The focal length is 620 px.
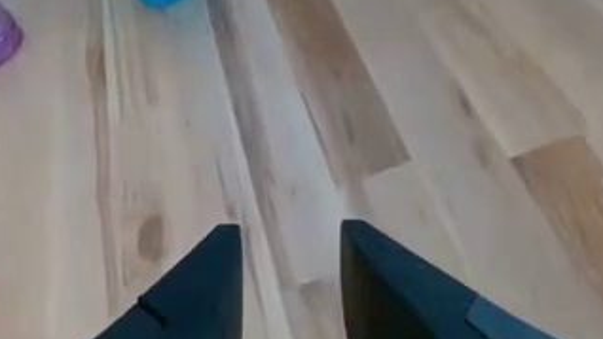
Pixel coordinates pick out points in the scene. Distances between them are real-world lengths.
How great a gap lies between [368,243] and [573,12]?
1.102ft

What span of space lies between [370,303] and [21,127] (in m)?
0.417

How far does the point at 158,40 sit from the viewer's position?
1.512 feet

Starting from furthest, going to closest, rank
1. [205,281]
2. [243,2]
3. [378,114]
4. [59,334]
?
[243,2] → [378,114] → [59,334] → [205,281]

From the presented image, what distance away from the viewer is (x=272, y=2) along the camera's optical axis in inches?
17.84

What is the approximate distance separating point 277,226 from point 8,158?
0.219 meters

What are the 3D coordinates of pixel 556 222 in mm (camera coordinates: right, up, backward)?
(118, -25, -305)

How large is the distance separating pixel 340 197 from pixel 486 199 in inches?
2.90

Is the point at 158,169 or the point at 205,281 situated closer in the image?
the point at 205,281

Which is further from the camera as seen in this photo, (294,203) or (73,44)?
(73,44)

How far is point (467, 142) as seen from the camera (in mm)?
342

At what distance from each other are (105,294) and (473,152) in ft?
0.706

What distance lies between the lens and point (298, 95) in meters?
0.392

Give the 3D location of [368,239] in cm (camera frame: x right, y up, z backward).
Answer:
(1.0, -1.1, -9.9)

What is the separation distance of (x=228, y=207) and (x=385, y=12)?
17.3cm

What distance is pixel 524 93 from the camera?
35.3 centimetres

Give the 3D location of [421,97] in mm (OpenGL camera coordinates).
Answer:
(69, 42, -368)

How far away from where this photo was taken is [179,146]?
391mm

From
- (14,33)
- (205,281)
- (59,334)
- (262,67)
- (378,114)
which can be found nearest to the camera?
(205,281)

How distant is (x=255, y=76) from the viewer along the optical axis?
41.3 centimetres

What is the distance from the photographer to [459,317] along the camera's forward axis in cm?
7.3

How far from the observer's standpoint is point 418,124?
35.7 cm
